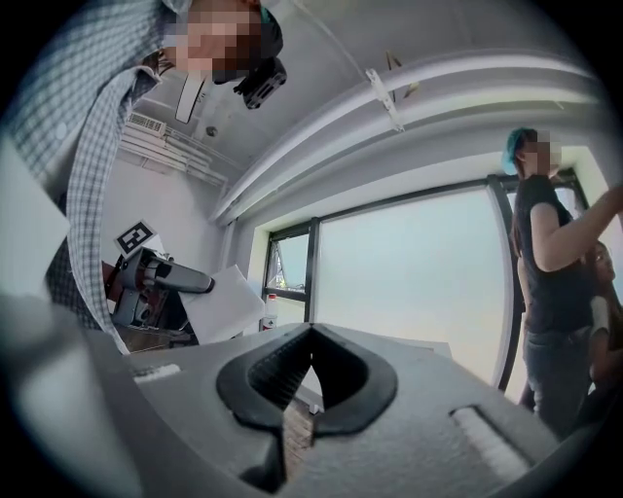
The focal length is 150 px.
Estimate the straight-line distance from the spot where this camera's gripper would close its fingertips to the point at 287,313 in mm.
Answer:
1833

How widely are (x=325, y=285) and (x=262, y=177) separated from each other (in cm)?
136.5

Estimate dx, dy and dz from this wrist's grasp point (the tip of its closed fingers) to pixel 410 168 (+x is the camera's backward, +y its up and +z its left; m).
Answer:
(-0.712, 0.595, -0.664)

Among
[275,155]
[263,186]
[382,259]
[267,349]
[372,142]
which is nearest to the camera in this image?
[267,349]

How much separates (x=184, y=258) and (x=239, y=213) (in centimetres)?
130.9

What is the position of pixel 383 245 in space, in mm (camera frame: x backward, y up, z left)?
(-1212, 28, -609)

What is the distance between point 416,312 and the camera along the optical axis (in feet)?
3.003

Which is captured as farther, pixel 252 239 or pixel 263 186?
pixel 252 239

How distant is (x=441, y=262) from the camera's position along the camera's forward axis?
0.878 meters

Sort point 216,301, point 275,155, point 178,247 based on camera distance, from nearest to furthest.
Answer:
1. point 216,301
2. point 275,155
3. point 178,247

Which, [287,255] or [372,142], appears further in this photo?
[287,255]

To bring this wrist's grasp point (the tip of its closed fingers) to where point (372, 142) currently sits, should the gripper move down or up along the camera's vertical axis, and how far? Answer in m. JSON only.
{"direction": "up", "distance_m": 0.842}

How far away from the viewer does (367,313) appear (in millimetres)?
1160

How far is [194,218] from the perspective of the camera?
7.297ft

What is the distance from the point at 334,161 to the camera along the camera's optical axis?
1.149m

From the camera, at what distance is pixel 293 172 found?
1.231m

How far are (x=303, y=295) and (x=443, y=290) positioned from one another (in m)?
1.299

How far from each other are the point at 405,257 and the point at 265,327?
43.30 inches

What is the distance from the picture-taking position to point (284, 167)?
1226mm

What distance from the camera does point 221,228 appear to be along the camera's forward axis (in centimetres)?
258.8

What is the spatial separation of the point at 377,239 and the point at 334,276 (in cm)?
55.1

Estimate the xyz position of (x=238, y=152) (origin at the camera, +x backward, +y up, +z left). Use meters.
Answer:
(-2.270, 1.788, 1.369)

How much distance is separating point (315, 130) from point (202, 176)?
2.528 metres

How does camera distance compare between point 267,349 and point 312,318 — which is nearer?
point 267,349

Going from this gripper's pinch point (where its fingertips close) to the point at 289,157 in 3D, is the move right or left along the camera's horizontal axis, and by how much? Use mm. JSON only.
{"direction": "left", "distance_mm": 203}

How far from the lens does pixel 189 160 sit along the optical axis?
1852 millimetres

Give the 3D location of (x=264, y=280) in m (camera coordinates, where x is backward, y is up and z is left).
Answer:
(-2.096, -0.473, 0.723)
